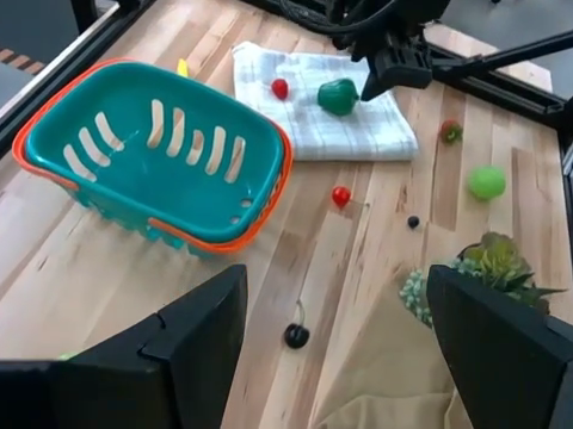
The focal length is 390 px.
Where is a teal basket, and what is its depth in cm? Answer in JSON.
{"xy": [168, 153], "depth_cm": 47.8}
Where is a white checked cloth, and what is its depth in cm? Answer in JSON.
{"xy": [368, 136], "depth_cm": 54.5}
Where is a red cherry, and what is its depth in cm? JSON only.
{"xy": [279, 88], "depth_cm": 54.5}
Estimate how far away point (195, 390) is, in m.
0.068
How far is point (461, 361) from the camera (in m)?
0.089
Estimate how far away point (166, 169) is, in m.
0.466
